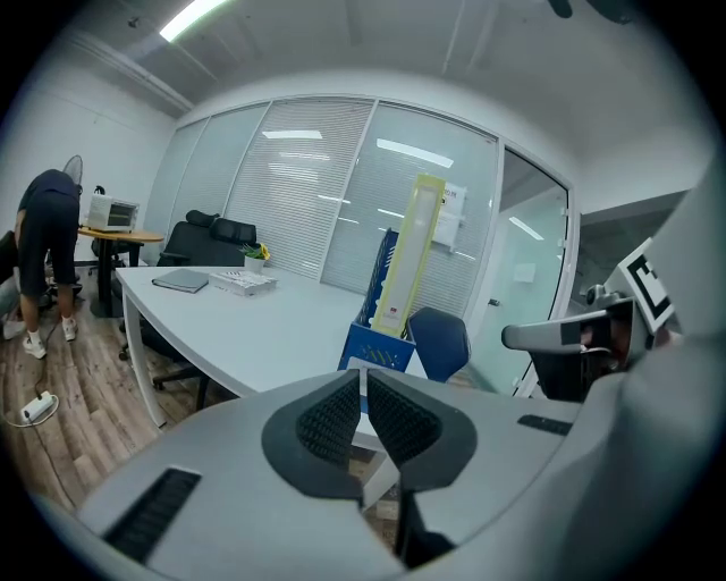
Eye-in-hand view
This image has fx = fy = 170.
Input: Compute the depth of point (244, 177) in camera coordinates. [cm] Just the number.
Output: 117.9
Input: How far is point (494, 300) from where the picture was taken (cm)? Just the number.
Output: 184.9
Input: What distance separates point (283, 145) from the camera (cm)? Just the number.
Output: 112.5
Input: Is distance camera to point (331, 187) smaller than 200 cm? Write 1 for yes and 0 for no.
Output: 1
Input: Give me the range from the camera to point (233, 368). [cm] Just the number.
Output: 20.6
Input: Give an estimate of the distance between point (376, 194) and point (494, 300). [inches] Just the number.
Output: 75.3
